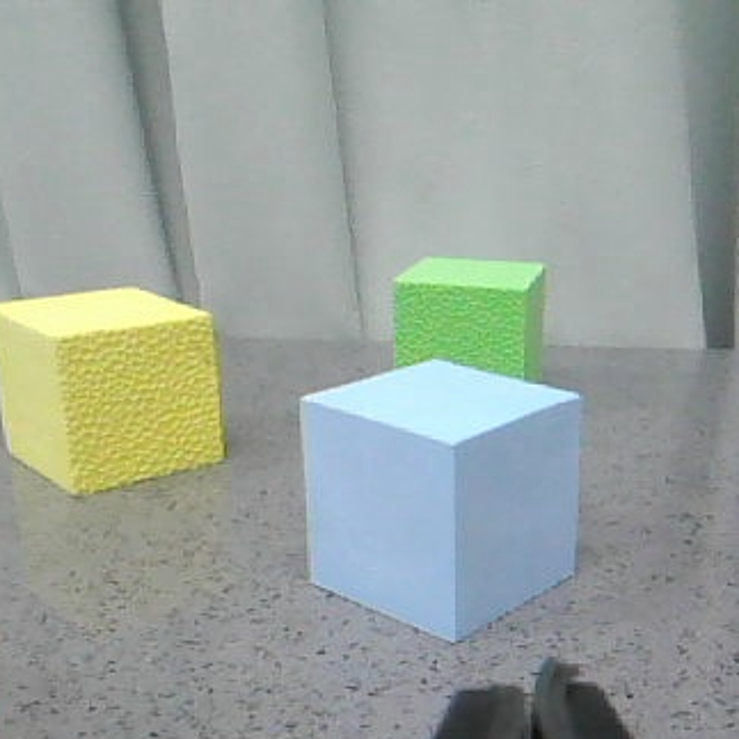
the yellow cube width across (inches)	3.3
camera-to-yellow cube distance (inches)	15.8
